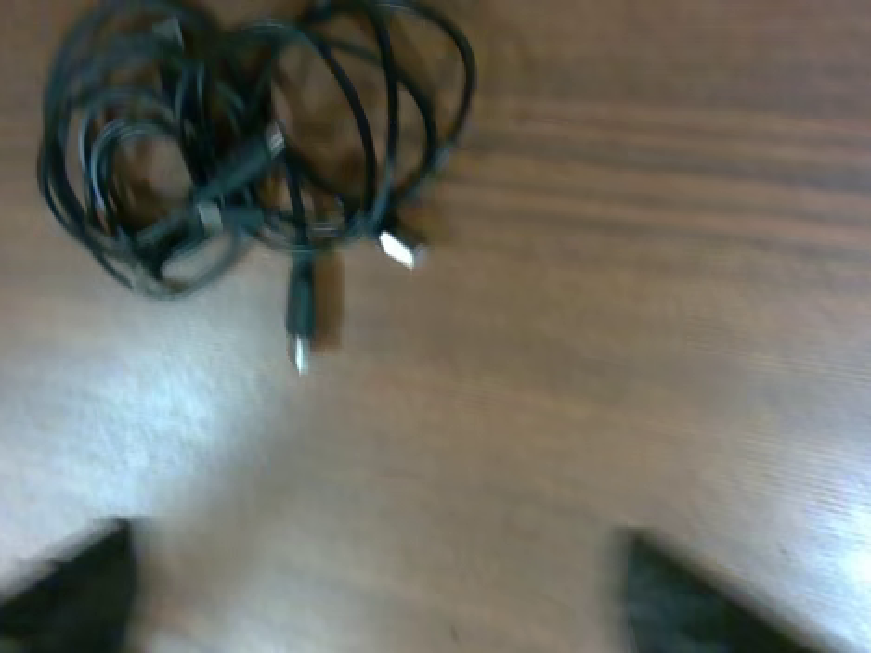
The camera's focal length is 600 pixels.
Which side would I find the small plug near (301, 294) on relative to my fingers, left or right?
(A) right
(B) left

(B) left

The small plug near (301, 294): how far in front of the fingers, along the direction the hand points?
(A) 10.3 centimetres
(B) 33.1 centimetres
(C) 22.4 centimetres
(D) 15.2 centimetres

(D) 15.2 centimetres

